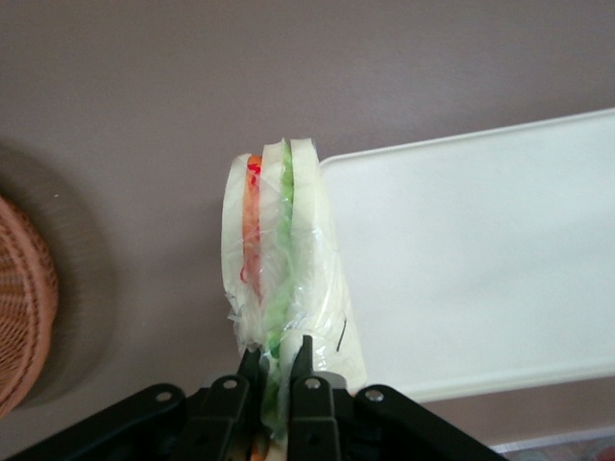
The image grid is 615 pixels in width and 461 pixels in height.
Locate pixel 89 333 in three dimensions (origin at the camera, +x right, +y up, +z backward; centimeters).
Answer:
(-23.6, -10.5, -39.6)

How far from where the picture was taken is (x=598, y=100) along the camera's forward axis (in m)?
0.35

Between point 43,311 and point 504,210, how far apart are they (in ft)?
1.44

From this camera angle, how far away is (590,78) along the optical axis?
34.3 centimetres

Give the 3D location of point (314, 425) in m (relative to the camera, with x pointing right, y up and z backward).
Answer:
(0.001, -0.046, -0.090)

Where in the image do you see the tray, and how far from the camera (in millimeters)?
(480, 260), 372 millimeters

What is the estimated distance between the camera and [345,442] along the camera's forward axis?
0.11 m

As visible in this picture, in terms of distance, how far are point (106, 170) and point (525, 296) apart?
0.44 m

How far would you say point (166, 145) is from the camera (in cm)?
36.2

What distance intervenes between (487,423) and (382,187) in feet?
0.93

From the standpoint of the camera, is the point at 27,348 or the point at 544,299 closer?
the point at 27,348

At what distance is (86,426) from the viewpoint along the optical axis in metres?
0.10

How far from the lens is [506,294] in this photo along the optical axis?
1.241 ft

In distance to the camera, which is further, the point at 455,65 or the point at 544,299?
the point at 544,299

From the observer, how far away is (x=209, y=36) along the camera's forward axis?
344mm

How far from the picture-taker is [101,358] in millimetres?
401

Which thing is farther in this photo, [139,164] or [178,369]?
[178,369]

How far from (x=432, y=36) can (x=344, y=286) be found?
0.29 metres

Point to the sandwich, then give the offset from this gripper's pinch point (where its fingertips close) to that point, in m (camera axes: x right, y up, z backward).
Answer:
[277,270], offset (-0.001, 0.038, 0.014)
